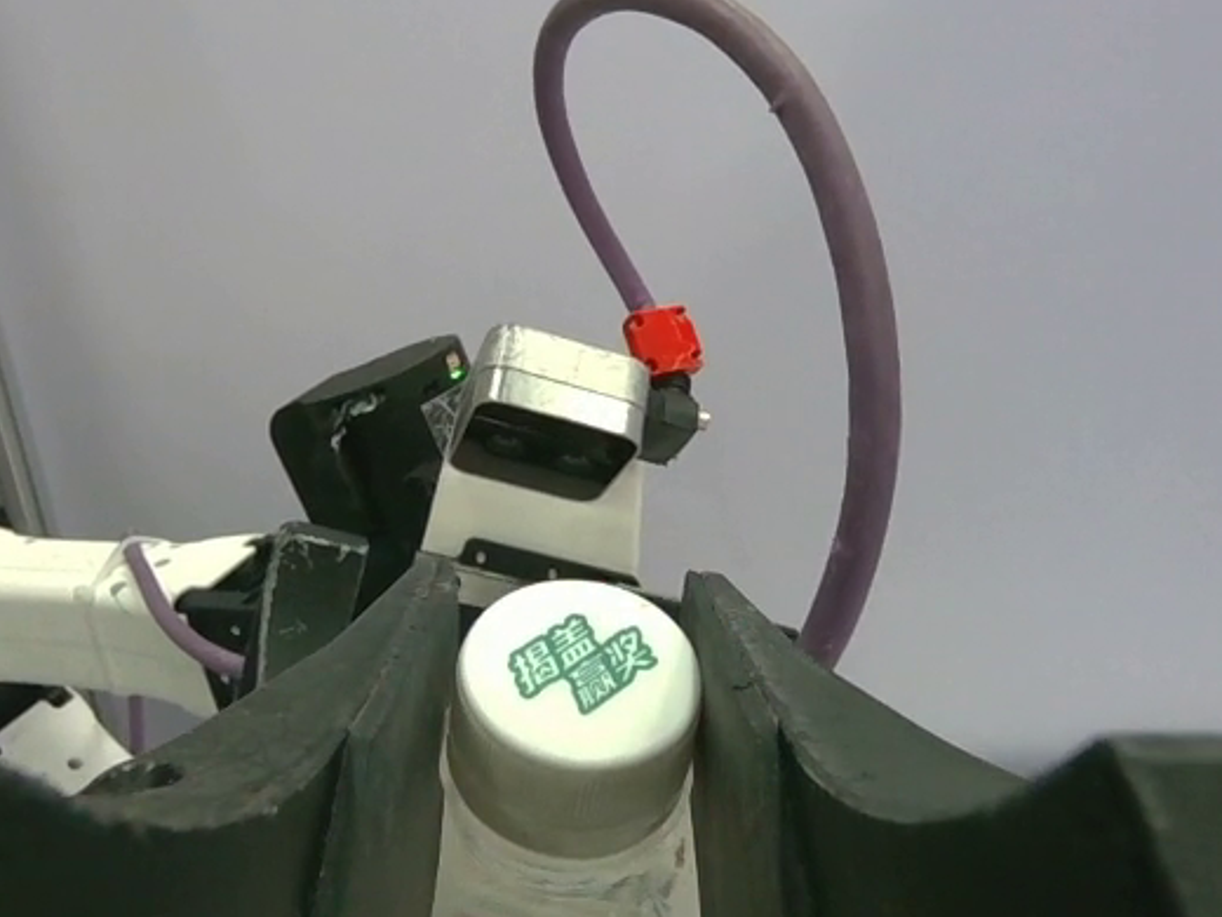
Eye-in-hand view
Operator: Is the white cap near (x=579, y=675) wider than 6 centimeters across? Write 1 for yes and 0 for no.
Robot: 0
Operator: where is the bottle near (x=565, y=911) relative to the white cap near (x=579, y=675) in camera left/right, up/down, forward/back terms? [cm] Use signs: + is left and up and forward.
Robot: (0.2, -3.1, 0.7)
